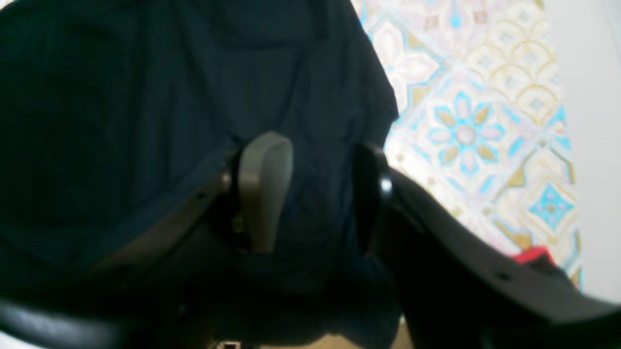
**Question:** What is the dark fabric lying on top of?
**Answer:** The dark fabric is lying on a surface with a colourful tile-like pattern.

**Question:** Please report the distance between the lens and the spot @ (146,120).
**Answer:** 259 mm

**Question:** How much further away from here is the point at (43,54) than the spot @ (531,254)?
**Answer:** 55 mm

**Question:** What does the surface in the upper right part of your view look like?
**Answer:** It is a pale surface decorated with colourful floral and geometric tile-like motifs.

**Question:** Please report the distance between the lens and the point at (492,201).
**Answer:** 227 mm

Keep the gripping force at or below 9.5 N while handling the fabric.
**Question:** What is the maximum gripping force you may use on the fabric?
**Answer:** The maximum gripping force is 9.5 N.

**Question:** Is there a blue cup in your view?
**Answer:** No, there is no blue cup in view.

